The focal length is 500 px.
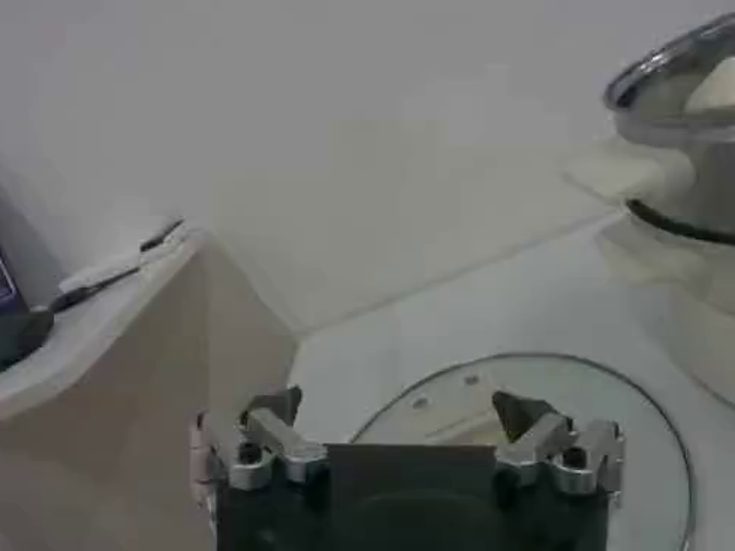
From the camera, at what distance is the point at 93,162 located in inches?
25.87

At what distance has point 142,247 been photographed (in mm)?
628

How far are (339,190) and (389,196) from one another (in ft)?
0.226

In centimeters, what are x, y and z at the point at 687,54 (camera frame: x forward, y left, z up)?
(38.3, -25.3, 17.4)

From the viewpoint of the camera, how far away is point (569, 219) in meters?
0.667

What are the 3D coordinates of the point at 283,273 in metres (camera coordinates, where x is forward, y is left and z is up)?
(0.715, 0.121, 0.003)

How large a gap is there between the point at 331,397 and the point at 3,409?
308mm

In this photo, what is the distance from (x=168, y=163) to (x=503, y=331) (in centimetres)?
47.7

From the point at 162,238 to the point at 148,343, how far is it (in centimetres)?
20.3

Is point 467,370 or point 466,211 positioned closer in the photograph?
point 467,370

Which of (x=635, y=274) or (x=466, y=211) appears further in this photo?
(x=466, y=211)

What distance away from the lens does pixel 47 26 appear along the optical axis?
59.6cm

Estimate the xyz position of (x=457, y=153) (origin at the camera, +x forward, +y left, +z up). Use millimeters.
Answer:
(640, -117, 158)

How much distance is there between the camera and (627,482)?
330mm

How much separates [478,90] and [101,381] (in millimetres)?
700

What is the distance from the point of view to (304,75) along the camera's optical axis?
609 mm

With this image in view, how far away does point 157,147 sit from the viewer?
64.8 centimetres

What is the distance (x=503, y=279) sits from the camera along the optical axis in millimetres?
638

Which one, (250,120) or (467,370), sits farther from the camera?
(250,120)

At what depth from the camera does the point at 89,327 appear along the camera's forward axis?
47.3 cm

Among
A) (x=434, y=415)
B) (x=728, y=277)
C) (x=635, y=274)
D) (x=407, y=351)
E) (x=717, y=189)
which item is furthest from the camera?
(x=407, y=351)

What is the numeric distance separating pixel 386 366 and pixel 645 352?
0.273m

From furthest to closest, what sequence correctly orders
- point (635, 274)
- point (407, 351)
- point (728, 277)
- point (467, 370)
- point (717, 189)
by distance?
1. point (407, 351)
2. point (467, 370)
3. point (635, 274)
4. point (728, 277)
5. point (717, 189)
